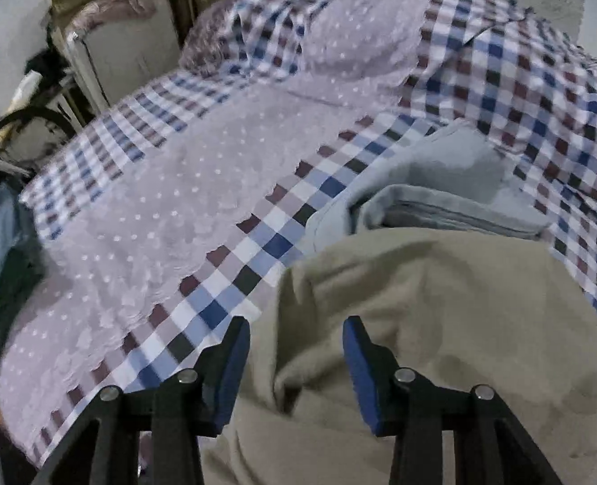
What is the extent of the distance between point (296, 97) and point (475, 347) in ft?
1.466

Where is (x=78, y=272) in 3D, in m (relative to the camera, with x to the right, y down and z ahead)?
(-0.290, 0.036, 0.276)

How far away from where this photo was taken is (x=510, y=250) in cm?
14.8

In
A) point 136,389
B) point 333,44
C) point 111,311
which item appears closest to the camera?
point 136,389

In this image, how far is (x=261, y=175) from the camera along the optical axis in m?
0.334

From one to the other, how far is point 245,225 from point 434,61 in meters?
0.368

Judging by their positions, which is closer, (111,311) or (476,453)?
(476,453)

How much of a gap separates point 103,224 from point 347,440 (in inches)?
15.08

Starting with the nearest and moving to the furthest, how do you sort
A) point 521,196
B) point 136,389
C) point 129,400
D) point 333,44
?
point 129,400
point 136,389
point 521,196
point 333,44

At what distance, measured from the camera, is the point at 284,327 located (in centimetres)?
16.0

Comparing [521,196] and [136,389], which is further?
[521,196]

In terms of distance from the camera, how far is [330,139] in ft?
1.178

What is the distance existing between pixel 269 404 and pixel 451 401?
4.52 inches

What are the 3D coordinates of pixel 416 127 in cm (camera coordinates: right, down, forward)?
(17.4, -17.3, 35.9)

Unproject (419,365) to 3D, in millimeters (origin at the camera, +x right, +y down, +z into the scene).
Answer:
(75, 76, 147)

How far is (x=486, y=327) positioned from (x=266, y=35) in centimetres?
60.6

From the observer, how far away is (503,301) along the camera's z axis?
0.142 meters

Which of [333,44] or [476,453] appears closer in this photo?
[476,453]

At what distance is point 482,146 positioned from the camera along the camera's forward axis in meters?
0.282

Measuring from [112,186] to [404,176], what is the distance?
407 mm

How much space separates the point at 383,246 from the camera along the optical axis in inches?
6.16

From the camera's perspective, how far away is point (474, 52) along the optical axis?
0.272 metres

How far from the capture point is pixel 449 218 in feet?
0.655
